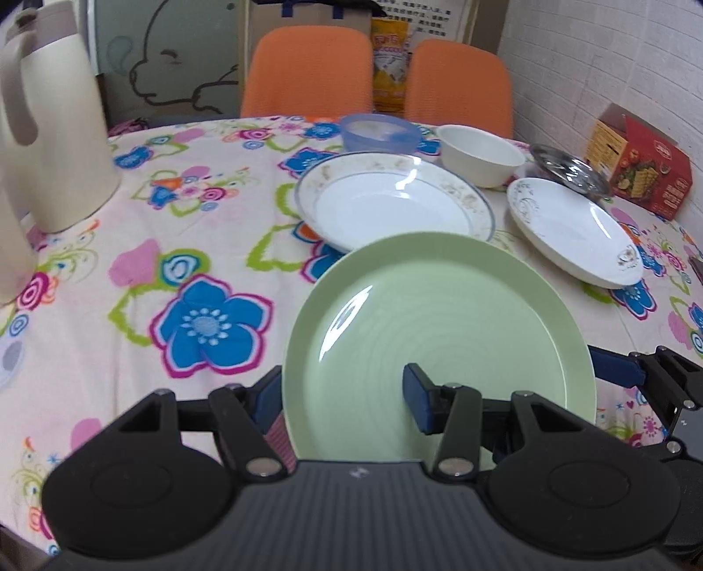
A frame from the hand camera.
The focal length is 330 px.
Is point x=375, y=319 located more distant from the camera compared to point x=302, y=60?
no

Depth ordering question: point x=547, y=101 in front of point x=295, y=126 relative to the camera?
no

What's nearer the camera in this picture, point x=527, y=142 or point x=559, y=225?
Point x=559, y=225, by the look of it.

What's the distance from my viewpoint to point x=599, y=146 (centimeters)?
It's 47.0 cm away.

